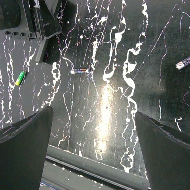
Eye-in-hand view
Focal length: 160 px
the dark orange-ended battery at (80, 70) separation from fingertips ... 18.6 cm.
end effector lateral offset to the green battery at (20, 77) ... 18.9 cm to the left.
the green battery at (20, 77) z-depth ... 39.8 cm.
